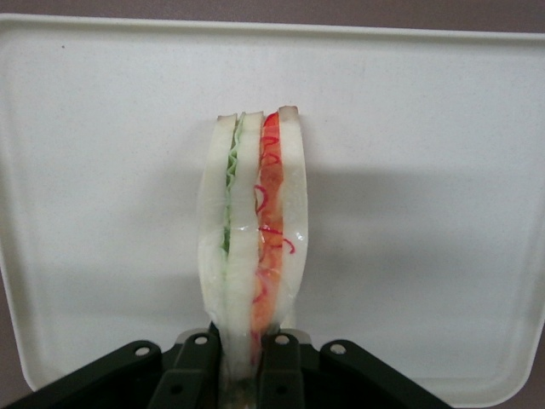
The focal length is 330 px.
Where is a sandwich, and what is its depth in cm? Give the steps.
Position in the image: (254, 226)
Opposite edges: (197, 257), (306, 257)
Span in the image = 306 − 197 = 109 px
Real span ≈ 4.6 cm
Depth = focal length × real span ÷ span in the image = 330 × 4.6 ÷ 109 = 13.9 cm
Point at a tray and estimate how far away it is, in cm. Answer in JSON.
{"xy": [443, 169], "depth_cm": 21.5}
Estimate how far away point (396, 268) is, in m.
0.233
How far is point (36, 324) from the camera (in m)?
0.238
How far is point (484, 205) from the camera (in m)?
0.222
